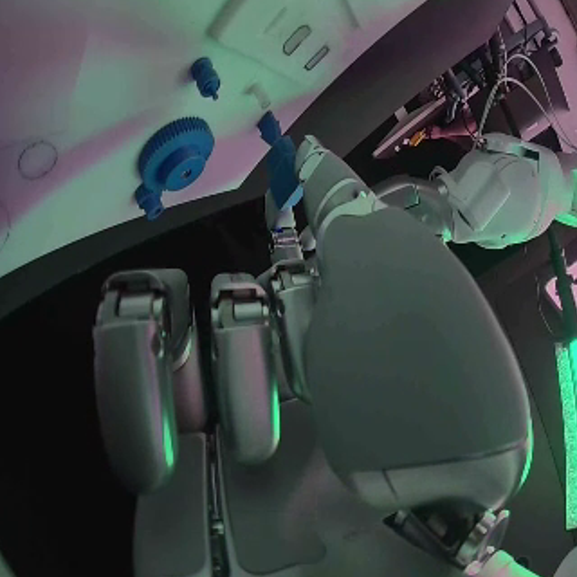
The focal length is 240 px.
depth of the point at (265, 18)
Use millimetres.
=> about 105 millimetres
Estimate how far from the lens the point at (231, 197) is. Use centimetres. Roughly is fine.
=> about 40 centimetres
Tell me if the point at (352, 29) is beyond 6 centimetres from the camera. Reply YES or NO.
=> YES
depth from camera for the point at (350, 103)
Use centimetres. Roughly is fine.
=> about 33 centimetres
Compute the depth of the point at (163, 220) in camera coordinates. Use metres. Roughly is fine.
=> about 0.29 metres
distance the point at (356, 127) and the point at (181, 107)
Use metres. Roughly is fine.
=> about 0.43 metres
